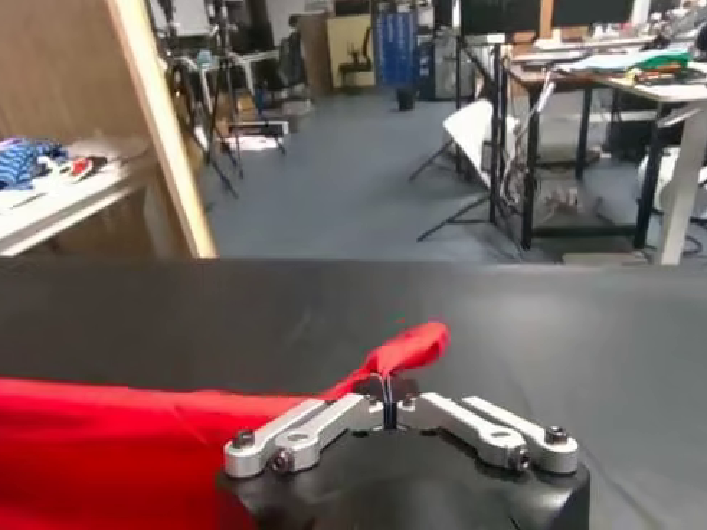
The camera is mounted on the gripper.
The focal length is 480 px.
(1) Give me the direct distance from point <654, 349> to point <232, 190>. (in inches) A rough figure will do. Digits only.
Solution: 133
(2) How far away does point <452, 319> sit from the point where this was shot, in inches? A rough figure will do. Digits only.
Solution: 16
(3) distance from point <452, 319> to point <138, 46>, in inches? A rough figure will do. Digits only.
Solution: 35
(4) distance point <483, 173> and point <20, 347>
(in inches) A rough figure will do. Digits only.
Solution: 112
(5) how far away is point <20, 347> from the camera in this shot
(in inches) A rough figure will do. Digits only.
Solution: 17
